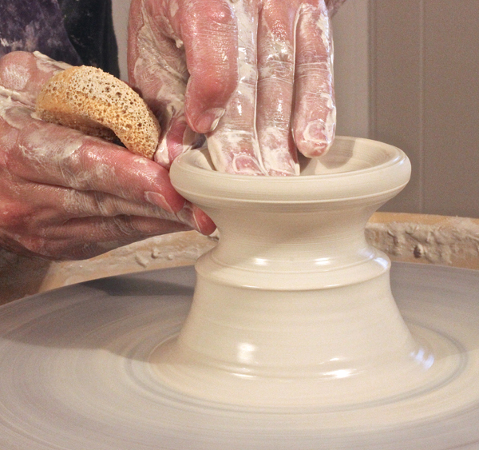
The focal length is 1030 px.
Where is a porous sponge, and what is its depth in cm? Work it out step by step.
Position in the image: (100, 109)
Edges: (45, 85), (159, 134)
Size in the image = √((159 − 45)² + (134 − 85)²) = 124 px
True size ≈ 6.2 cm
Depth = focal length × true size ÷ size in the image = 1030 × 6.2 ÷ 124 = 51.5 cm
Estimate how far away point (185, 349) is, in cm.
47.5
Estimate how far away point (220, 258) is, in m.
0.472
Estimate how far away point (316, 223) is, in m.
0.445
